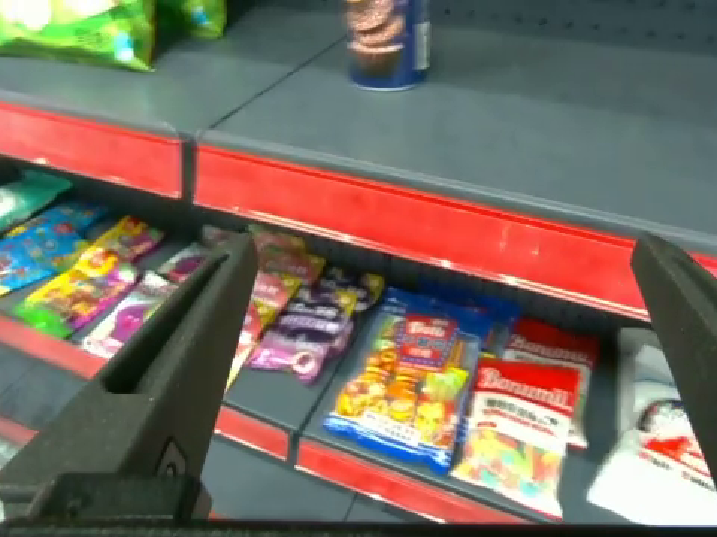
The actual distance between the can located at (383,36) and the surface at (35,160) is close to 286 millimeters.
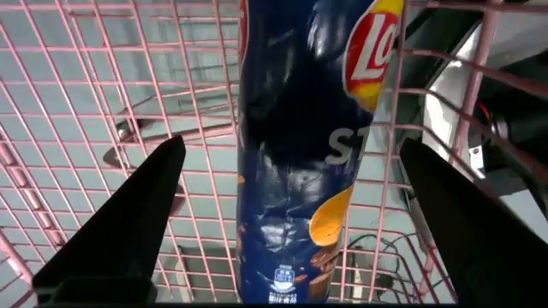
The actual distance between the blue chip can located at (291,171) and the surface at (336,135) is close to 25 millimeters.
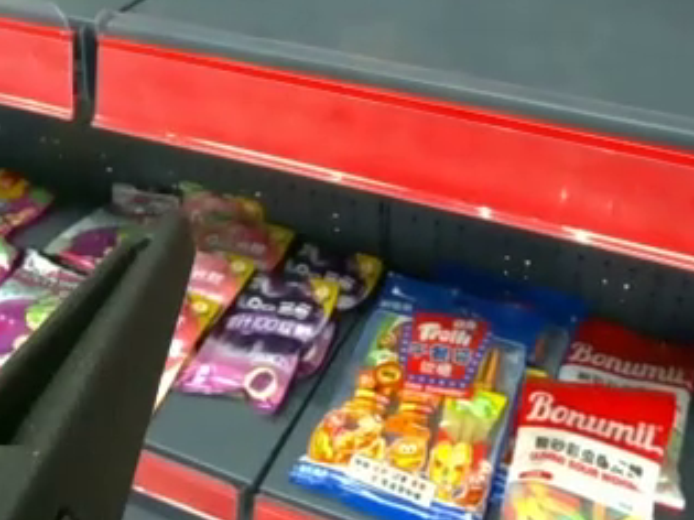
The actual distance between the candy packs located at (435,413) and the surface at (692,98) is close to 408 millimeters.
